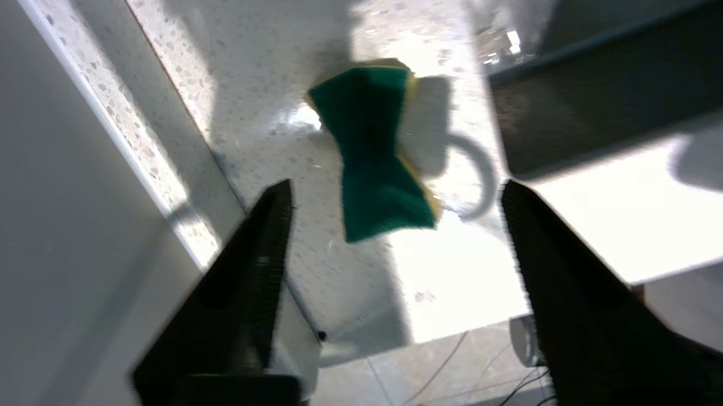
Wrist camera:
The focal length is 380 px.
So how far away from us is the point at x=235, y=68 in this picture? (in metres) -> roughly 0.204 m
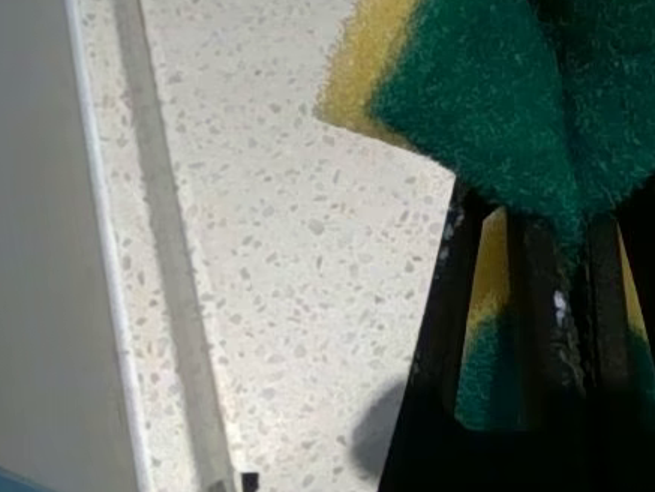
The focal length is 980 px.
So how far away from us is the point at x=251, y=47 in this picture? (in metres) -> roughly 0.380 m
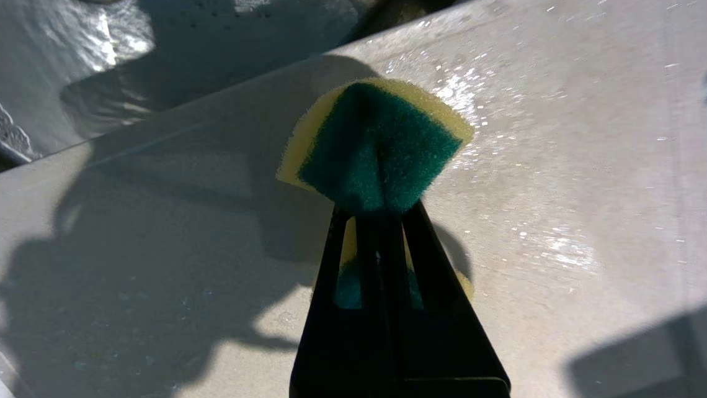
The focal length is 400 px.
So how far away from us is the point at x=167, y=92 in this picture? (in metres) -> roughly 0.482 m
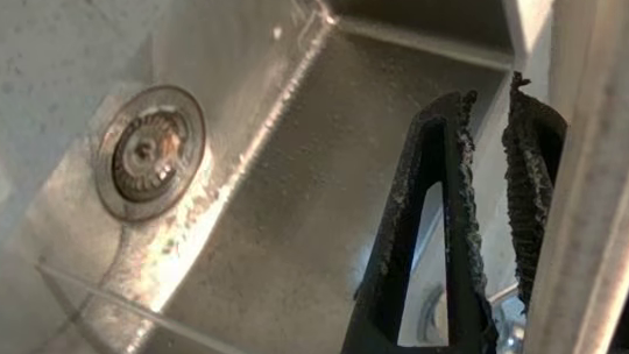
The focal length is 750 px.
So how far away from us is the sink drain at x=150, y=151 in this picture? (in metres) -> roughly 0.645 m
